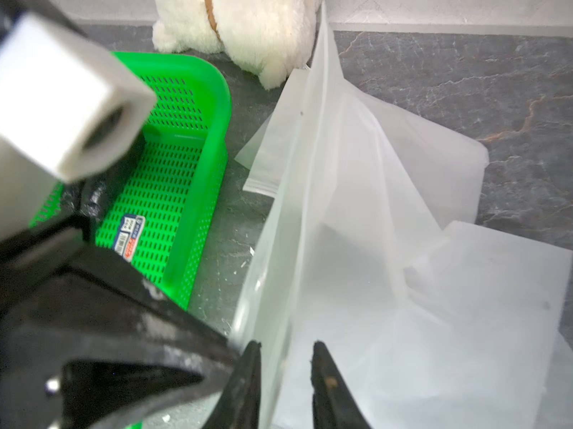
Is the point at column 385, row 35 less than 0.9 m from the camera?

Yes

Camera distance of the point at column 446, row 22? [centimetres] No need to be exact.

35 cm

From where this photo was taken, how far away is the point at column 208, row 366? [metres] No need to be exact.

0.09 m

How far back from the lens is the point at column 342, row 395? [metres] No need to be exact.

0.07 m

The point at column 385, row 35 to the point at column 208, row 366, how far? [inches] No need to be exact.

17 in

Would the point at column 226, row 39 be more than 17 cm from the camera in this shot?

Yes

